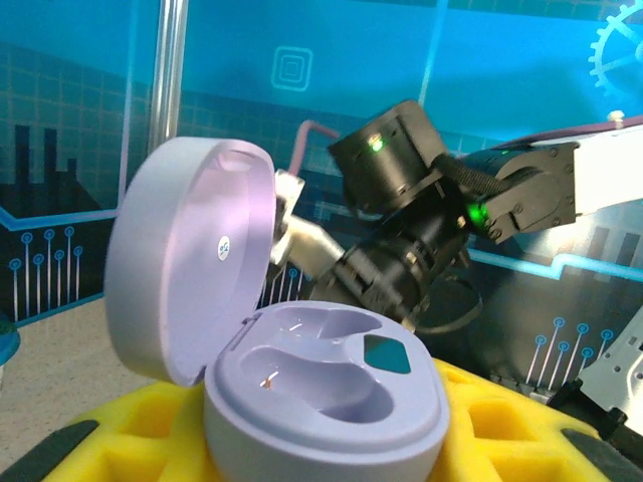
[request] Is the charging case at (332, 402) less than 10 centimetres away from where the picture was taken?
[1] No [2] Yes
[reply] [2] Yes
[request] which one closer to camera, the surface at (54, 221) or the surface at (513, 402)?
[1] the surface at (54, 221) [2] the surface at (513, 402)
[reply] [2] the surface at (513, 402)
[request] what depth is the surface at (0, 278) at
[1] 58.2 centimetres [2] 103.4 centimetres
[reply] [1] 58.2 centimetres
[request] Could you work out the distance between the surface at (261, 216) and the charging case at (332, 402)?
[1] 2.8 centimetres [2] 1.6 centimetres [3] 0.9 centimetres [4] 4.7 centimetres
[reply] [4] 4.7 centimetres
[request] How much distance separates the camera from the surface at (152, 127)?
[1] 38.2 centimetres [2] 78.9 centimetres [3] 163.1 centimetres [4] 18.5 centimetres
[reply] [2] 78.9 centimetres
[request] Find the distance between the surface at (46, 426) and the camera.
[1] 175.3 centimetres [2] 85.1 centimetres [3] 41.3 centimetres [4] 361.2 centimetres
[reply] [3] 41.3 centimetres
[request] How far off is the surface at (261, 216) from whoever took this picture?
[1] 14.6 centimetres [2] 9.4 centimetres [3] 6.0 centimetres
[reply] [2] 9.4 centimetres
